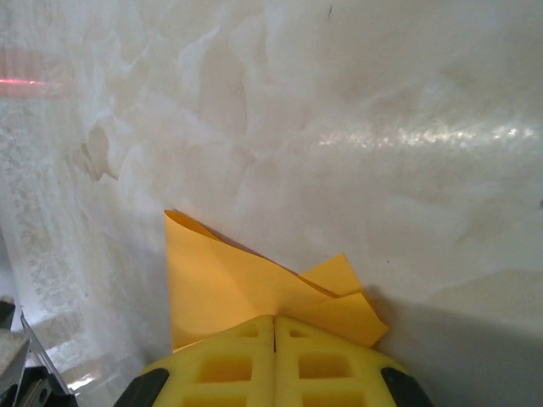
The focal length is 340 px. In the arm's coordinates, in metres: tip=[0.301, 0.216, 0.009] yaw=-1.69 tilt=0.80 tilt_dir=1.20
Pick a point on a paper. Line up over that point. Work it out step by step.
Paper: at (223, 286)
Spot straight below the gripper: (279, 329)
Gap right in the picture ≈ -0.022 m
Gap up in the picture ≈ 0.006 m
Picture right, in the arm's axes = (cos(yaw), sin(yaw)) = (cos(-1.69), sin(-1.69)) = (-0.119, -0.993)
Picture up, in the arm's axes = (-sin(yaw), cos(yaw)) = (0.993, -0.119)
Move = gap right × picture right + gap up × picture up = -0.022 × (-0.119, -0.993) + 0.006 × (0.993, -0.119) = (0.009, 0.021) m
Target = tip + move = (0.301, 0.216) + (0.009, 0.021) = (0.310, 0.237) m
Distance to move = √(0.009² + 0.021²) = 0.023 m
Lined up before moving (within 0.02 m)? 0.023 ≥ 0.02, so no
